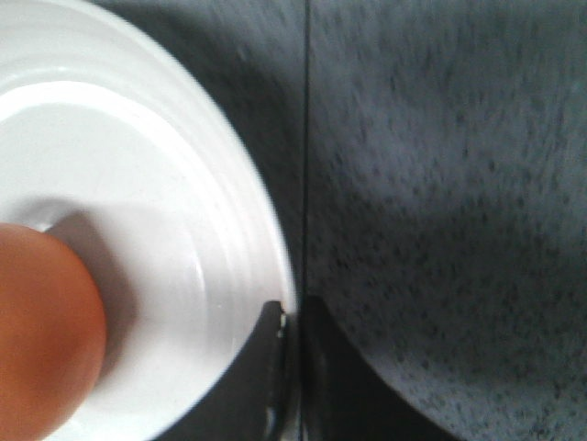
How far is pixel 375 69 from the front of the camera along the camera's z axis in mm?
161

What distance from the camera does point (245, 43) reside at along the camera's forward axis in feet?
0.550

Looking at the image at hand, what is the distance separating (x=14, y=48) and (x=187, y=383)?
0.133 m

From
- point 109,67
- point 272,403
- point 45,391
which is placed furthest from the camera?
point 109,67

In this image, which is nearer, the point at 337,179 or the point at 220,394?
the point at 220,394

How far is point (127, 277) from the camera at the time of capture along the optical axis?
16.8cm

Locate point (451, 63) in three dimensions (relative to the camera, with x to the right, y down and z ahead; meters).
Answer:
(0.055, -0.050, 0.157)

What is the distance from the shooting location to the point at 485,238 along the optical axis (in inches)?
6.20

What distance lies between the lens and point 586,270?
15.3cm

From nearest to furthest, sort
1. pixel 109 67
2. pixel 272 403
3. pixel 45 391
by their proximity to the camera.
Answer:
pixel 272 403
pixel 45 391
pixel 109 67

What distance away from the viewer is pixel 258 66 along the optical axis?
6.58 inches

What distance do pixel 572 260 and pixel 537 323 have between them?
0.024 metres

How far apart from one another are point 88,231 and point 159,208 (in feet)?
0.103

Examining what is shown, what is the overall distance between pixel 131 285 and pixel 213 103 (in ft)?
0.242

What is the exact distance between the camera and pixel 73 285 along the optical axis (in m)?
0.157

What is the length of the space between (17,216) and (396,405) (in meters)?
0.165

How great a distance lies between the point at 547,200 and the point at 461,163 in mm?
30

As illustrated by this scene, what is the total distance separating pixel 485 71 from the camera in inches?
6.11

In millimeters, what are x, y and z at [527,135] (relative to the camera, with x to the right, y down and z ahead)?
(80, -25, 154)

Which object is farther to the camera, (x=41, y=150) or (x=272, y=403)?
(x=41, y=150)

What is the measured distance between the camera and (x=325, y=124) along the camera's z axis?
6.48 inches

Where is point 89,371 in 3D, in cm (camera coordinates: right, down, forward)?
(-6.7, 5.4, 15.2)
